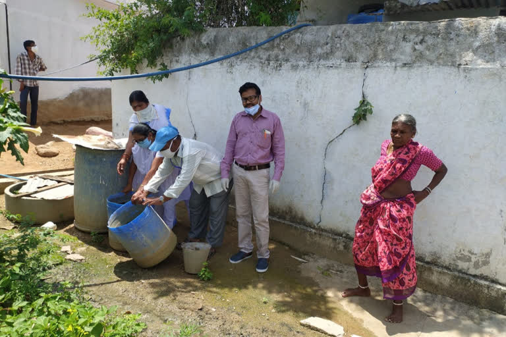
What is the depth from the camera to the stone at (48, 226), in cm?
472.3
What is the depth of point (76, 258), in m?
4.074
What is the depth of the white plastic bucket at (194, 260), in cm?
393.2
